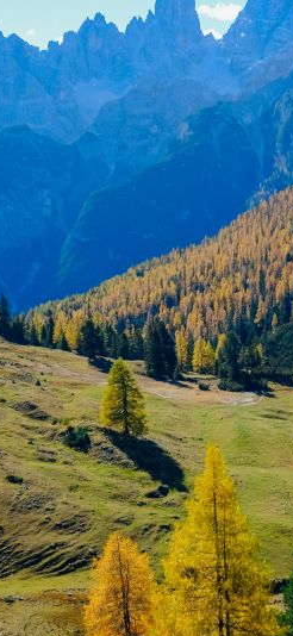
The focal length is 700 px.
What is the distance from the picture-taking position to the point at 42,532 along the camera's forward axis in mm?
71790

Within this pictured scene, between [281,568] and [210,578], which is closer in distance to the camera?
[210,578]

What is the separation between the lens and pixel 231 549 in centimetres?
3038

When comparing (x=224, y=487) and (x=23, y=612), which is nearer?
(x=224, y=487)

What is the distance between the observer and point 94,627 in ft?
147

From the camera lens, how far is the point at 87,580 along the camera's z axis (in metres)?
64.9

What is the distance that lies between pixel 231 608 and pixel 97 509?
4845cm

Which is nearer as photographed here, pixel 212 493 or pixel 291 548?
pixel 212 493

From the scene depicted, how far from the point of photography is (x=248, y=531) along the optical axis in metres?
31.5

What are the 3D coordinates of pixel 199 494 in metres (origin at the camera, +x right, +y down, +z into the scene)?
(2.39, 8.06, 31.47)

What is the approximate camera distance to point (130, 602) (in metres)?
45.0

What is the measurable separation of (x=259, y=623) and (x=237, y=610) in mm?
1227

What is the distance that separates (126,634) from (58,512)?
31676 millimetres

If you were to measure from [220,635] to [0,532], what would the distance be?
4487cm

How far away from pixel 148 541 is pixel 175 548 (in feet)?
135

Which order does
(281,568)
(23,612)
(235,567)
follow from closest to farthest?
(235,567), (23,612), (281,568)

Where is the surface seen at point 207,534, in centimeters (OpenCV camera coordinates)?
(268, 953, 3053)

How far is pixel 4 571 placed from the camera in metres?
65.9

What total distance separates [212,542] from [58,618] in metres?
29.8

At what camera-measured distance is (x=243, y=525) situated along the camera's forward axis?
30858 millimetres

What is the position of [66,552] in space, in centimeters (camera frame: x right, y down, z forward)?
(-796, 2343, 6968)

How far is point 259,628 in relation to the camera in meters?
30.3

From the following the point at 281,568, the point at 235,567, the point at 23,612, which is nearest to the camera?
the point at 235,567
